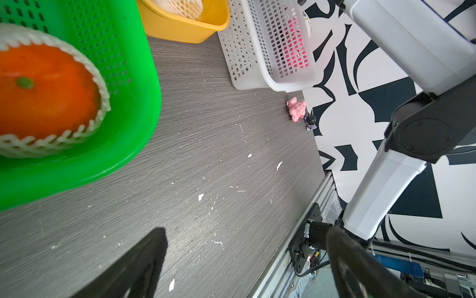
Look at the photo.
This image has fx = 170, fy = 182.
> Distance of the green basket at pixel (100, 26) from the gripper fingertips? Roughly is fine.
20 cm
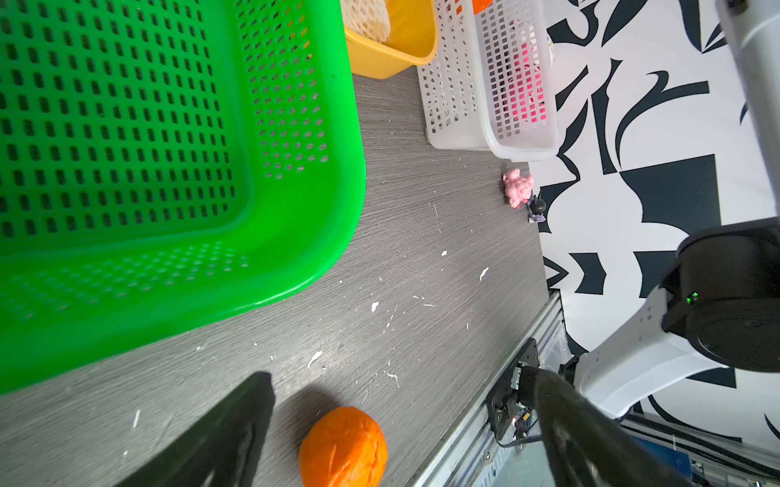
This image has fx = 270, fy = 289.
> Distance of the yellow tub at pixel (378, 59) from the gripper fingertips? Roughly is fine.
26 cm
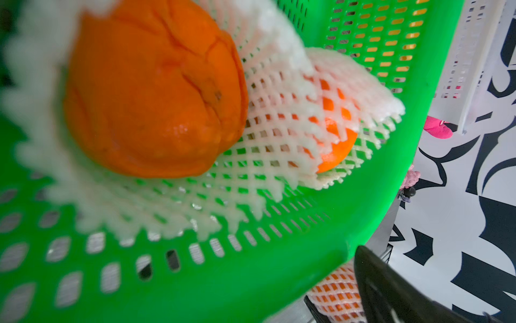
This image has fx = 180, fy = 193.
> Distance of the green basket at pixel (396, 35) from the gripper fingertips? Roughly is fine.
17 cm
